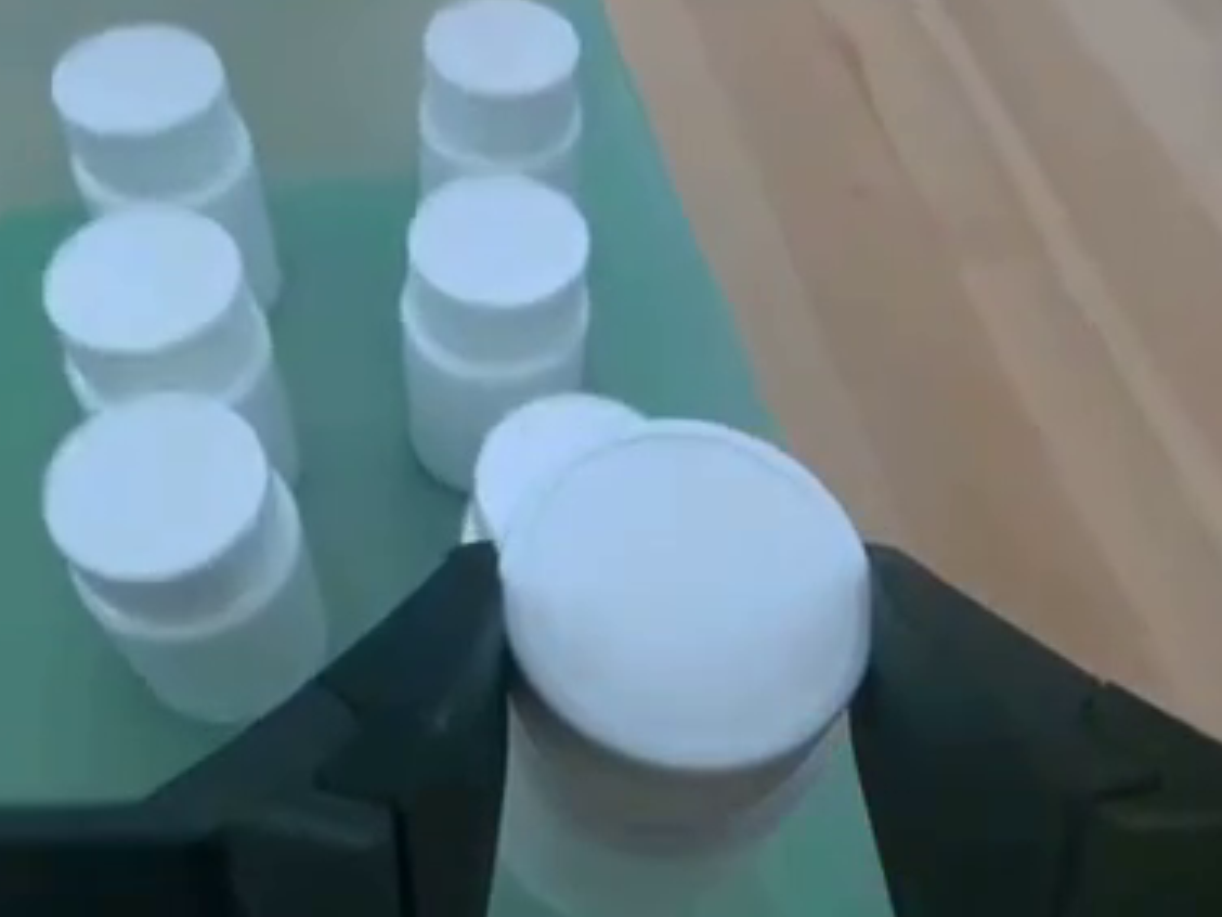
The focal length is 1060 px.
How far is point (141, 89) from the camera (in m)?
0.22
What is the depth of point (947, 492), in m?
0.27
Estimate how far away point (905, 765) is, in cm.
8.4
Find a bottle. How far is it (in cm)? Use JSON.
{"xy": [141, 95], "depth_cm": 21.9}
